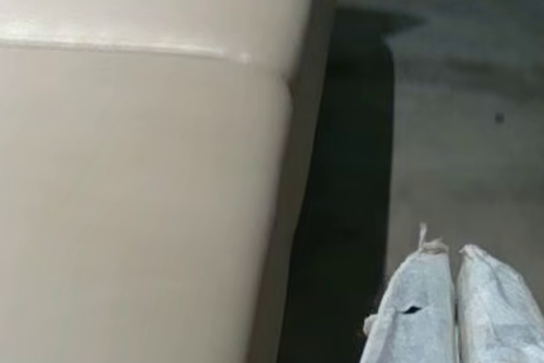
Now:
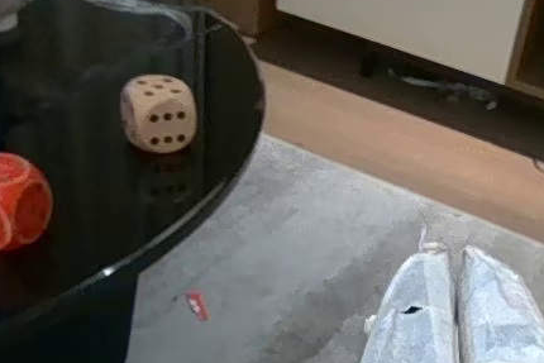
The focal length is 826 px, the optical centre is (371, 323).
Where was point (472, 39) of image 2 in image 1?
out of view
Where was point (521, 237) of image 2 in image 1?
out of view
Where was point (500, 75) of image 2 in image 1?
out of view
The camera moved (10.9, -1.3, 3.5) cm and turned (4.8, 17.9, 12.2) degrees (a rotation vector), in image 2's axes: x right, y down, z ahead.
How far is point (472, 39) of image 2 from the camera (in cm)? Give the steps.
Same point in image 1: out of view, so can't triangulate
Estimated depth ≈ 170.9 cm
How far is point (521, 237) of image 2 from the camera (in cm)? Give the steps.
Same point in image 1: out of view, so can't triangulate
Estimated depth ≈ 147.6 cm
